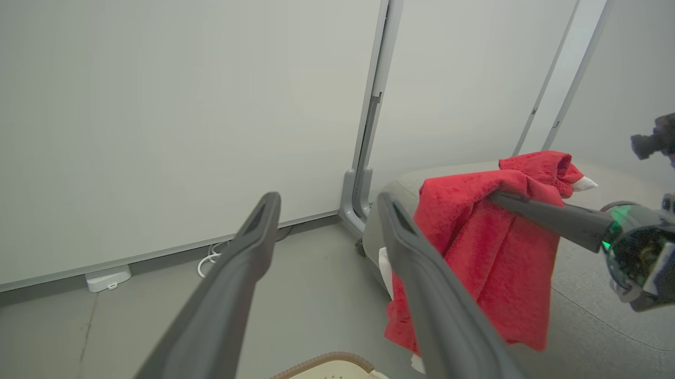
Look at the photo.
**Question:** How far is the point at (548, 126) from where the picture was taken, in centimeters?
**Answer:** 129.5 cm.

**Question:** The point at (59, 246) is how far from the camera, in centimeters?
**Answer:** 53.1 cm.

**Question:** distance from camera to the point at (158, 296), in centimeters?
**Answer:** 62.5 cm.

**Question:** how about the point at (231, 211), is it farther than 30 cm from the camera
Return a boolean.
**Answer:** True

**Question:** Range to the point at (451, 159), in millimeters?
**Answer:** 1169 mm.

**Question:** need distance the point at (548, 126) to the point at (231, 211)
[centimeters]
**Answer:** 154.8 cm.

